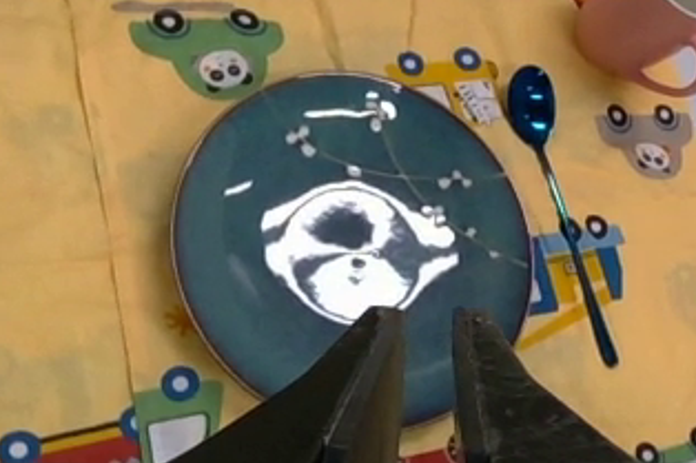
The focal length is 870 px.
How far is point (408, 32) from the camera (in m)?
0.582
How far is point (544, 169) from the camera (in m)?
0.592
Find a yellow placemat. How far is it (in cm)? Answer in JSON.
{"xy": [3, 116], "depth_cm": 45.7}
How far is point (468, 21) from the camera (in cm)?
60.6
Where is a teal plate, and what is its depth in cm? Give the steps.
Location: (340, 198)
Endpoints: (176, 209), (531, 277)
Size in pixels = √((531 − 176)² + (277 − 209)²) = 361 px
True size ≈ 21.1 cm
Distance = focal length × true size ÷ size in pixels = 870 × 21.1 ÷ 361 = 50.9 cm
